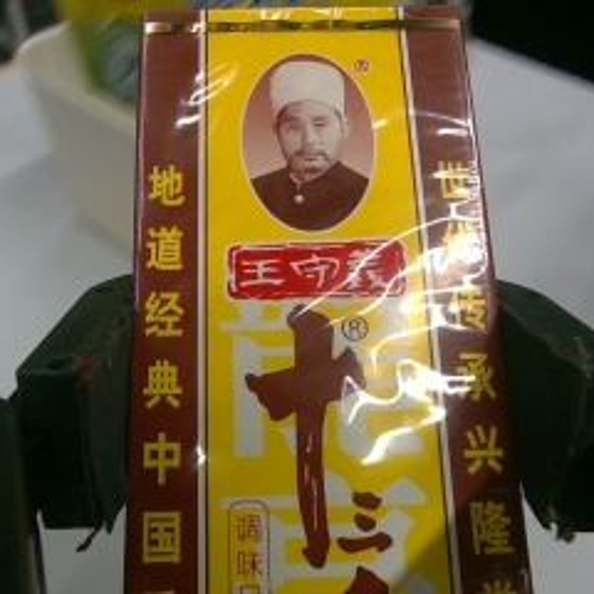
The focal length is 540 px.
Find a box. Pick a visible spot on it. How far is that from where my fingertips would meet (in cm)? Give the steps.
Where the fingertips would meet: pixel (305, 333), depth ≈ 11.4 cm
Box: pixel (322, 461), depth ≈ 7.4 cm
Forward = object depth − fingertip depth = 7.4 − 11.4 = -4.0 cm
Right of the fingertips ≈ -0.1 cm
Down from the fingertips ≈ 1.5 cm
Total distance = √(forward² + right² + down²) = √((-4.0)² + (-0.1)² + 1.5²) = 4.3 cm
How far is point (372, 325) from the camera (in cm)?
7.8
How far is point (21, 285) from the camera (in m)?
0.265
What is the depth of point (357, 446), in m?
0.074
